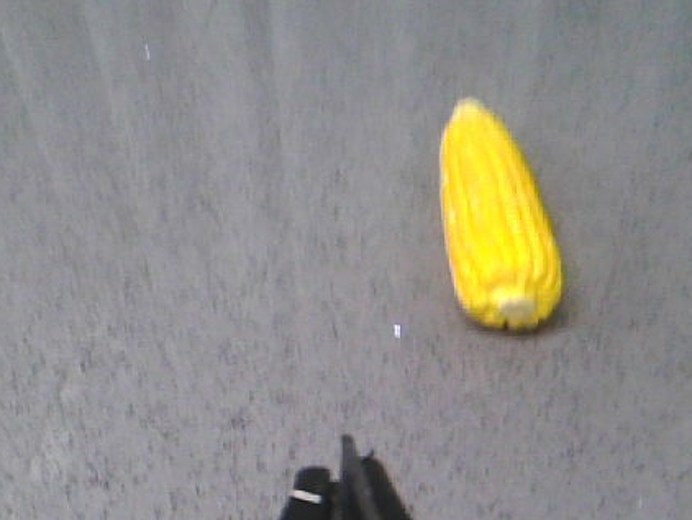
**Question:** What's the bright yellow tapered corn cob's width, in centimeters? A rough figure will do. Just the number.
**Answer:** 5

